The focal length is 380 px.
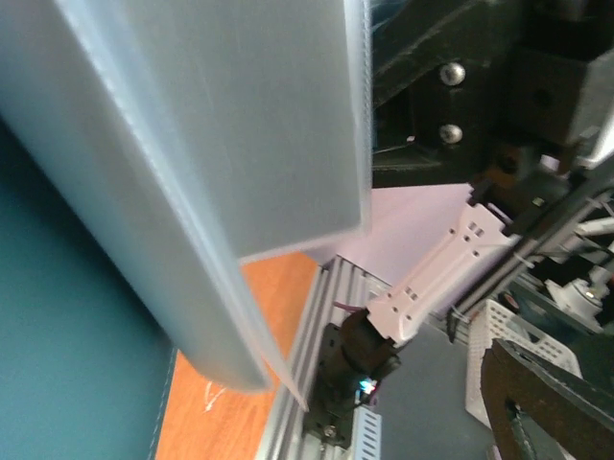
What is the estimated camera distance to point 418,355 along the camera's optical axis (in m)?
0.709

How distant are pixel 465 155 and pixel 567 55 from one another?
0.125 ft

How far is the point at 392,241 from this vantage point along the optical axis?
2.594 ft

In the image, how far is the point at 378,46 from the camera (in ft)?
0.343

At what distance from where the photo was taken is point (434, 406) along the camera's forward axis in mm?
627

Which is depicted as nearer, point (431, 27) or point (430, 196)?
point (431, 27)

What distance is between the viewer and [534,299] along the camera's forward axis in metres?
1.193

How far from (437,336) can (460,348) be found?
5.7cm

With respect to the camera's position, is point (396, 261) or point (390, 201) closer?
point (390, 201)

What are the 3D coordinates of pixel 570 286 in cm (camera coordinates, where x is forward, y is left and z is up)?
(126.4, -90.5, -20.0)

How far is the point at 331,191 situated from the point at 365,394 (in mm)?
531

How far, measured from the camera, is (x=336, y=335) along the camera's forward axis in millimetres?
623

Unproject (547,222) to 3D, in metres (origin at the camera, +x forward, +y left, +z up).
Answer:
(0.354, -0.231, 0.004)

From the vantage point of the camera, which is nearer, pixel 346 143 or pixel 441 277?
pixel 346 143

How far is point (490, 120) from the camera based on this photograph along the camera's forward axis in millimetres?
117

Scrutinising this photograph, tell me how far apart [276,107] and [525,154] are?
0.285 ft

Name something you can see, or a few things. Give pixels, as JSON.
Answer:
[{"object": "holder", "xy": [222, 126]}]

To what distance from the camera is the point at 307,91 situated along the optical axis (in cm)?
7.0
